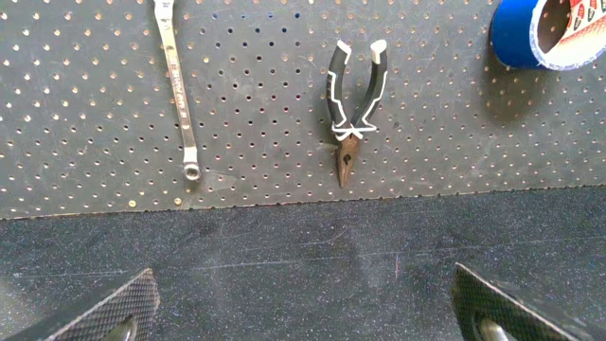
The wrench at pixel (x=165, y=23), left or right of the fingertips, and how much?
=> Left 12.9 cm
Find the gripper displacement, left-right and up-down in the camera view, that aligns it with the tape at pixel (x=547, y=32).
=> Right 24.0 cm, up 6.2 cm
How far away is the pegboard at pixel (x=489, y=128) from the hand's fingertips?
=> Approximately 36.1 cm
Based on the wrist camera, what up or down move of the end effector aligns it with the wrench at pixel (x=165, y=23)?
=> Up 7.1 cm
Measured only along the gripper's pointing direction, how far away from the fingertips is the wrench at pixel (x=165, y=23)?
=> Approximately 21.8 cm
